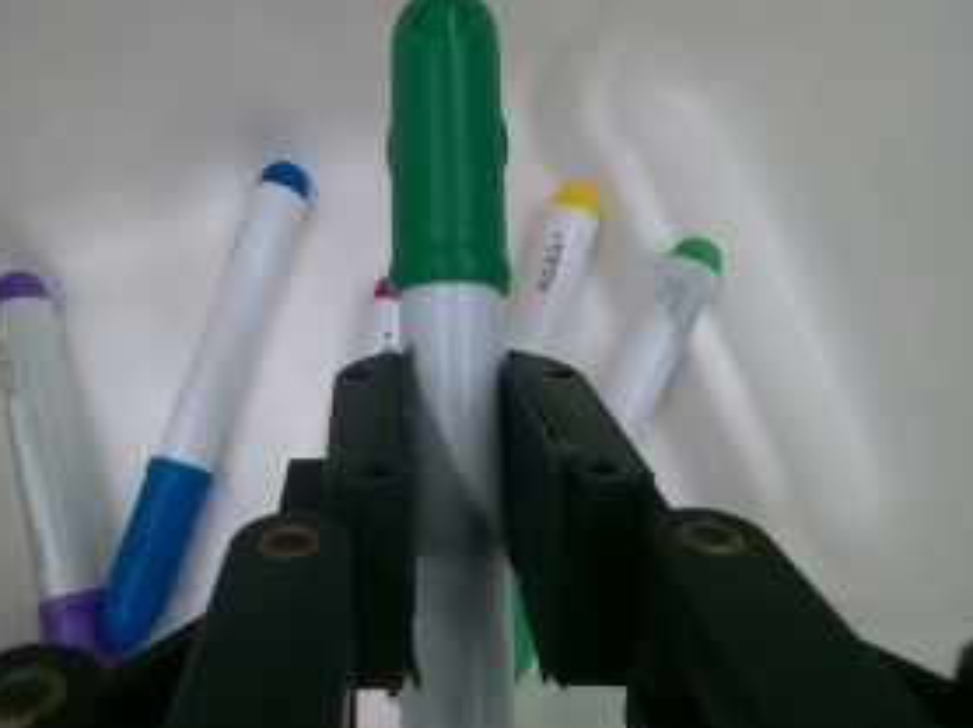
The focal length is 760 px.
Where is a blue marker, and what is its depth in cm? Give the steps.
Location: (180, 470)
Opposite edges: (115, 649), (291, 166)
Size in pixels = √((291 − 115)² + (649 − 166)²) = 514 px
Actual size ≈ 13.4 cm
Distance = focal length × actual size ÷ size in pixels = 760 × 13.4 ÷ 514 = 19.8 cm
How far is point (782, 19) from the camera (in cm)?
18.9
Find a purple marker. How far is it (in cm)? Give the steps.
Location: (26, 334)
Opposite edges: (19, 475), (77, 465)
Size in pixels = √((77 − 19)² + (475 − 465)²) = 59 px
Actual size ≈ 1.5 cm
Distance = focal length × actual size ÷ size in pixels = 760 × 1.5 ÷ 59 = 19.3 cm
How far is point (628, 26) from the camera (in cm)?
21.1
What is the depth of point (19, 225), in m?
0.205
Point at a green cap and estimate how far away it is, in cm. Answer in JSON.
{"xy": [446, 134], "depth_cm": 10.3}
